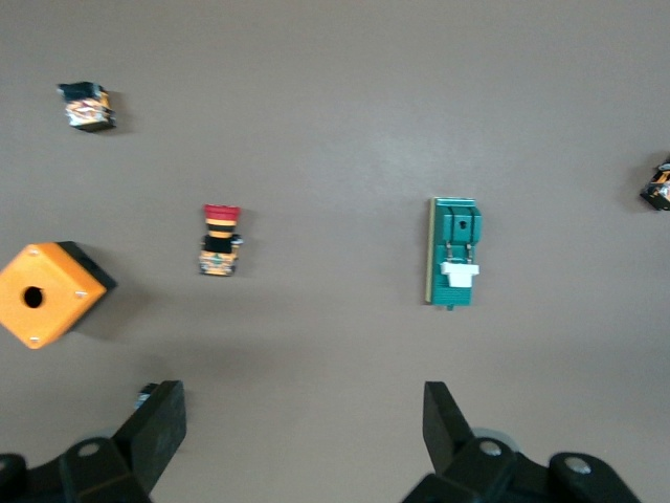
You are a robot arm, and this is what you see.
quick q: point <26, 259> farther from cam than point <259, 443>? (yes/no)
no
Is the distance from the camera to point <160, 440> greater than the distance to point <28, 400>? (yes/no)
no
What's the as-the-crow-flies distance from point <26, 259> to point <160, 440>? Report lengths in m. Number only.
0.351
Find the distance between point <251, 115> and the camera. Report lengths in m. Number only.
0.440
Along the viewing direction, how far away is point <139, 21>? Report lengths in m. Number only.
0.424
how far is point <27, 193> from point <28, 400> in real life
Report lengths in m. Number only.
0.232
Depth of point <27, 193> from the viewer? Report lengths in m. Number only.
0.433
